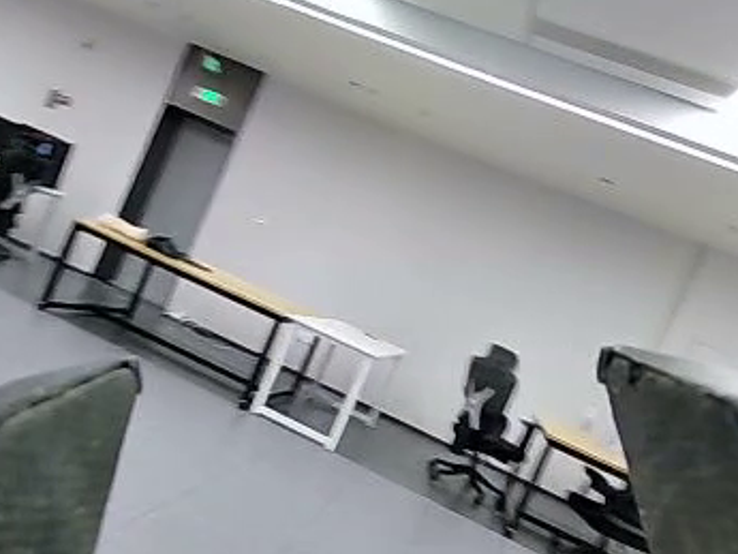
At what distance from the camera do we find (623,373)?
9.1 centimetres

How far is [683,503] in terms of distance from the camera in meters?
0.073

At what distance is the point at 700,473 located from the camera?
2.77 inches

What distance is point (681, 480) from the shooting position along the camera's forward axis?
7.4 centimetres

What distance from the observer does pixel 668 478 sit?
0.077 meters

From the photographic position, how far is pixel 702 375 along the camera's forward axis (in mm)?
78
